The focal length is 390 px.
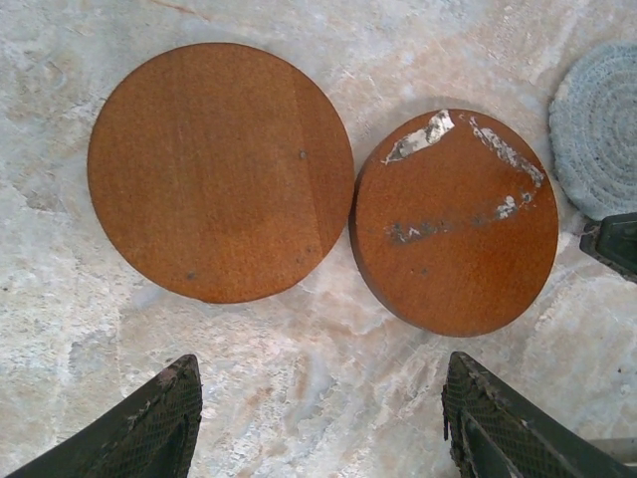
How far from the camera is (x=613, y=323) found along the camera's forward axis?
8.53 inches

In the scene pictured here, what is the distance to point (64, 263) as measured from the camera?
15.7cm

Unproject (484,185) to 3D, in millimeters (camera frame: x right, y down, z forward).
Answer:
(81, -27, 189)

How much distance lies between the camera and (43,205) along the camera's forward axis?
0.16 metres

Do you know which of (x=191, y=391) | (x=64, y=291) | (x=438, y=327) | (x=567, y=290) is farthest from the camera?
(x=567, y=290)

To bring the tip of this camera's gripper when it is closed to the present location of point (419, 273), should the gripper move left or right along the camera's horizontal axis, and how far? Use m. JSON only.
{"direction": "right", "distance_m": 0.046}

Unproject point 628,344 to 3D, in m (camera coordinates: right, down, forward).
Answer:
(0.176, 0.058, 0.218)

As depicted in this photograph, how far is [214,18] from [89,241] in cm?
11.3

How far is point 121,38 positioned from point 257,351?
0.485ft

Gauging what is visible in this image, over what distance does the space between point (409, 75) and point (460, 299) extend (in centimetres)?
11.4

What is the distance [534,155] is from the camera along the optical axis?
0.647 ft

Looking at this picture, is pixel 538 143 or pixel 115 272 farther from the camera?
pixel 538 143

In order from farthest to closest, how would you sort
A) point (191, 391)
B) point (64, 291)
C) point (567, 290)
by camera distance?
point (567, 290) → point (64, 291) → point (191, 391)

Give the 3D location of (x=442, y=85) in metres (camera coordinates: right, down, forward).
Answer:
(0.065, -0.080, 0.201)

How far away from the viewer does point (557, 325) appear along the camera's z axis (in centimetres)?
20.8

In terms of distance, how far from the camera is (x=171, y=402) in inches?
3.06

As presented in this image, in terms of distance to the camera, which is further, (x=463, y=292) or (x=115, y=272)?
(x=463, y=292)

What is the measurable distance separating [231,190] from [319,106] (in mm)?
55

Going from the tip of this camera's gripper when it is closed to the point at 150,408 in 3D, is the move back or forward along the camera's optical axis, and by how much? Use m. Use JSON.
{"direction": "back", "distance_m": 0.026}

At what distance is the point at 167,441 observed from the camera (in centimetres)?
8.3

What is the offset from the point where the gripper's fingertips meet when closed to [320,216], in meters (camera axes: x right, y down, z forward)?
(0.000, -0.043, 0.075)

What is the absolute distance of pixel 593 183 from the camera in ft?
0.69

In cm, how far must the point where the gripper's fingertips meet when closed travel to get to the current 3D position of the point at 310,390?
8.8

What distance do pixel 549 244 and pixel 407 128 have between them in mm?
94

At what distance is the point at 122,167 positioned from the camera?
0.15m

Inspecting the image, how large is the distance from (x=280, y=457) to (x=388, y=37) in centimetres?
20.7
